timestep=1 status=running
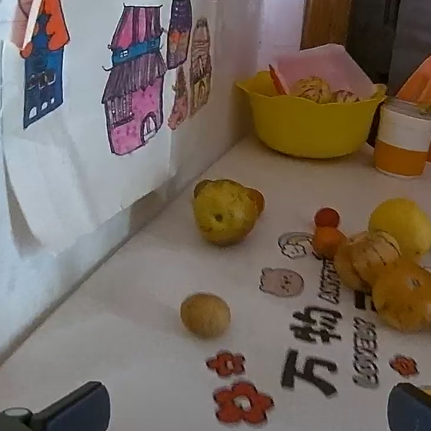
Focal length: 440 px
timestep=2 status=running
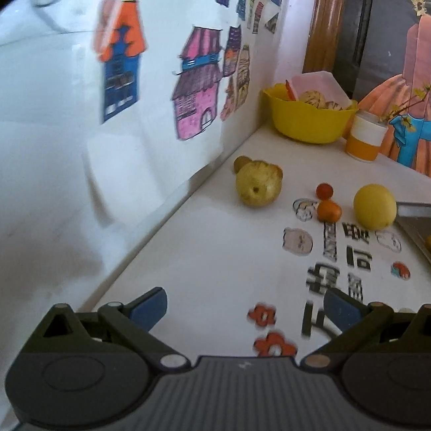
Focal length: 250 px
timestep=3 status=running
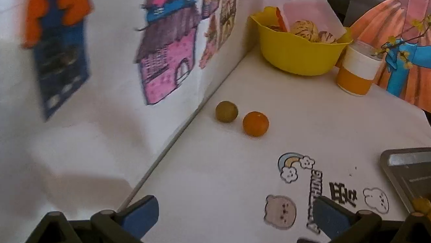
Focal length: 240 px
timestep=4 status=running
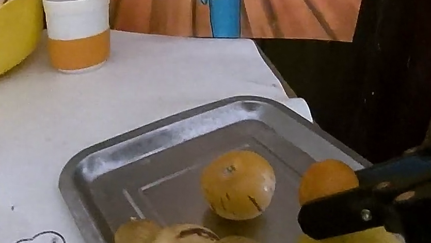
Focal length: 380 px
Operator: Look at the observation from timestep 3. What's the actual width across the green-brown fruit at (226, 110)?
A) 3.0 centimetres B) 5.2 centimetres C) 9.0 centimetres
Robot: A
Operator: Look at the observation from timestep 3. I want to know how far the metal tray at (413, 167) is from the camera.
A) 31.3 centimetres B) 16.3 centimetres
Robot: A
